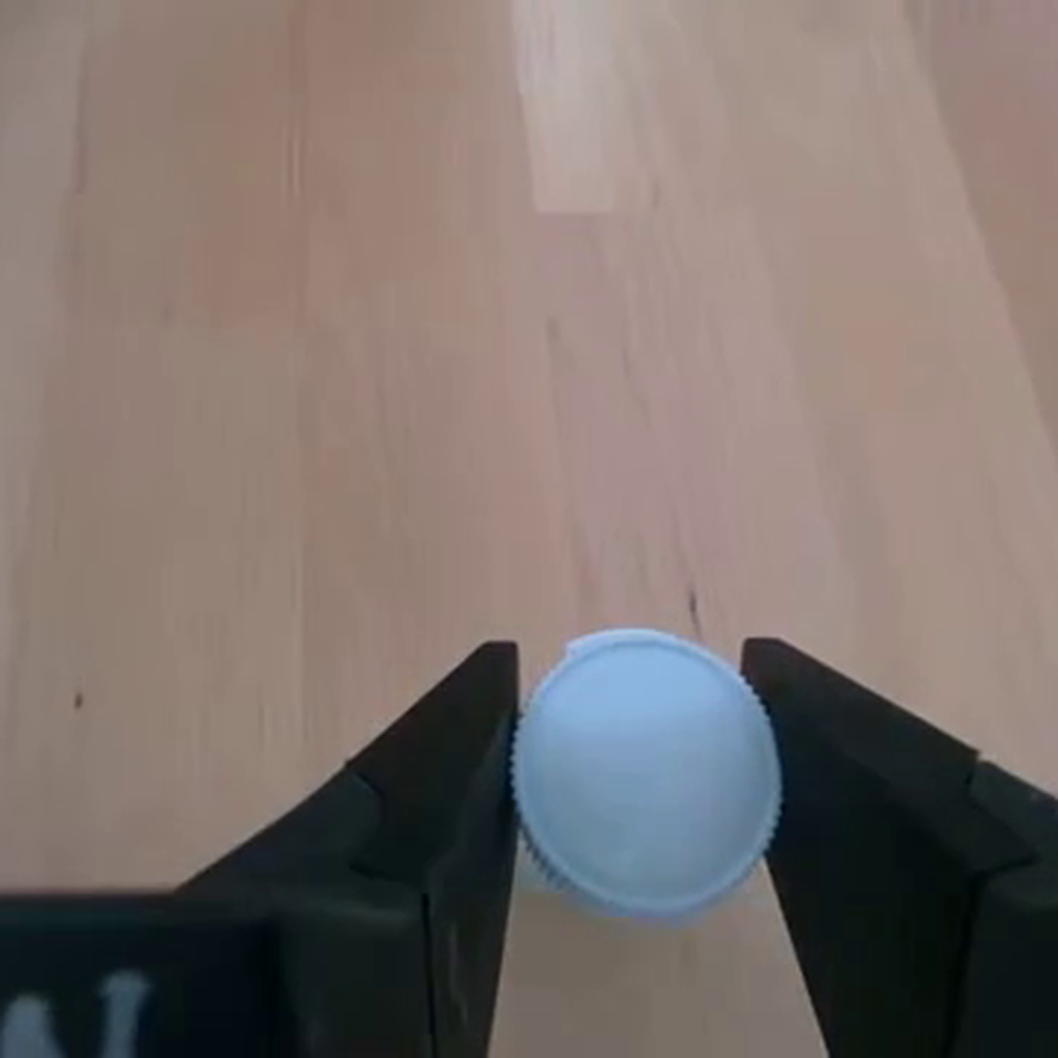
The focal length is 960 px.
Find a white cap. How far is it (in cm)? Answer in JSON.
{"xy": [642, 768], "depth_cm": 8.8}
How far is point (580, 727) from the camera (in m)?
0.088
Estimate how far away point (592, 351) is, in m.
0.184
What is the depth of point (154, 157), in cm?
19.8
